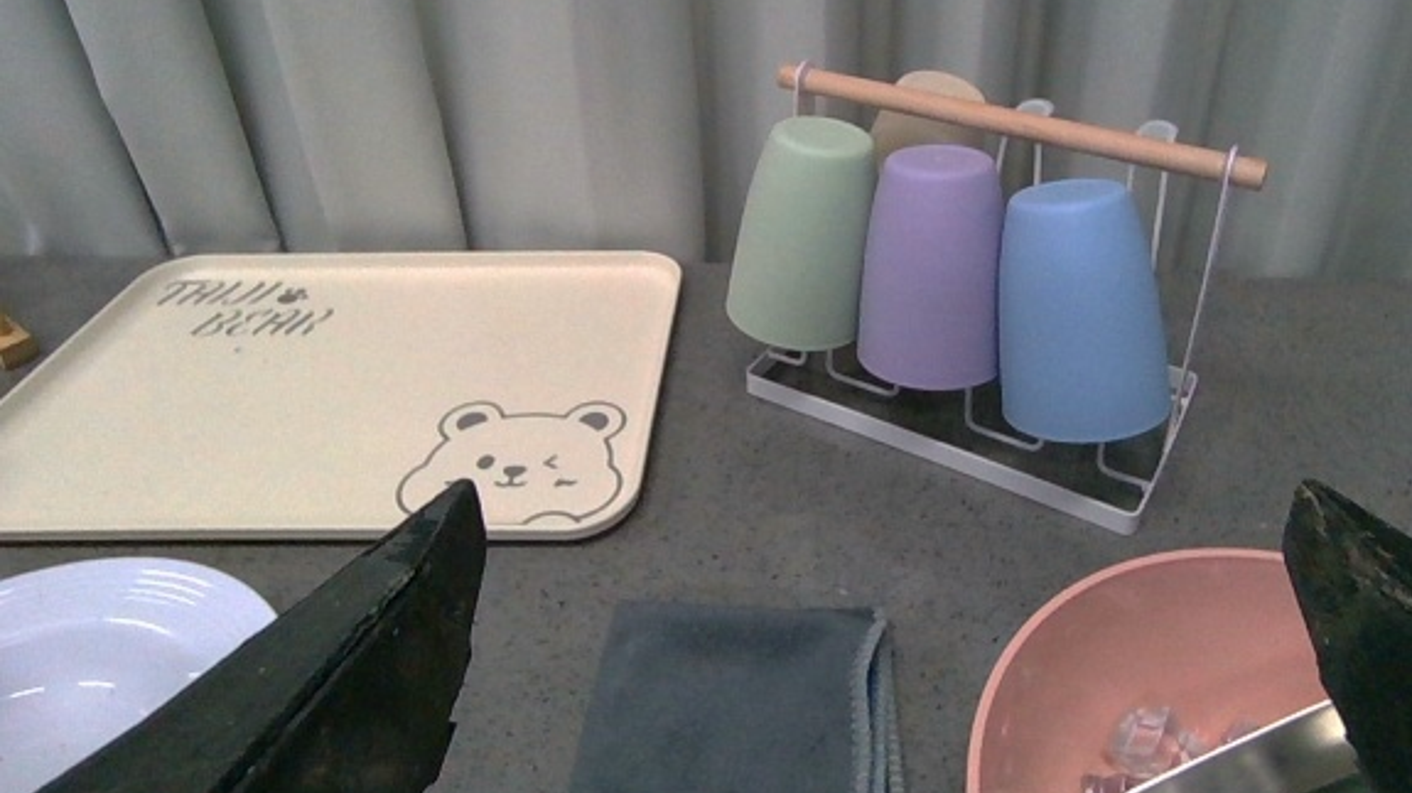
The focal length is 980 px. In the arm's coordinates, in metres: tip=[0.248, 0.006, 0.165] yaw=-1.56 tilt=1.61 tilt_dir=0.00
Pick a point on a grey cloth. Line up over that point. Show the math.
Grey cloth: pixel (725, 730)
Where the gripper would land: below the picture
Error right in the picture ≈ -0.039 m
Error up in the picture ≈ 0.172 m
Picture right, in the arm's axes = (cos(yaw), sin(yaw)) = (cos(-1.56), sin(-1.56)) = (0.011, -1.000)
Picture up, in the arm's axes = (-sin(yaw), cos(yaw)) = (1.000, 0.011)
Move = error right × picture right + error up × picture up = -0.039 × (0.011, -1.000) + 0.172 × (1.000, 0.011) = (0.172, 0.041) m
Target = tip + move = (0.248, 0.006) + (0.172, 0.041) = (0.420, 0.047) m
Length of the move = √(0.172² + 0.041²) = 0.177 m
Already lined up (within 0.02 m)? 0.177 ≥ 0.02, so no
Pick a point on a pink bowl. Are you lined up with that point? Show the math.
Pink bowl: pixel (1155, 691)
Where the gripper would land: below the picture
Error right in the picture ≈ 0.114 m
Error up in the picture ≈ 0.155 m
Picture right, in the arm's axes = (cos(yaw), sin(yaw)) = (cos(-1.56), sin(-1.56)) = (0.011, -1.000)
Picture up, in the arm's axes = (-sin(yaw), cos(yaw)) = (1.000, 0.011)
Move = error right × picture right + error up × picture up = 0.114 × (0.011, -1.000) + 0.155 × (1.000, 0.011) = (0.156, -0.112) m
Target = tip + move = (0.248, 0.006) + (0.156, -0.112) = (0.404, -0.106) m
Length of the move = √(0.156² + (-0.112)²) = 0.192 m
Lined up (within 0.02 m)? 0.192 ≥ 0.02, so no
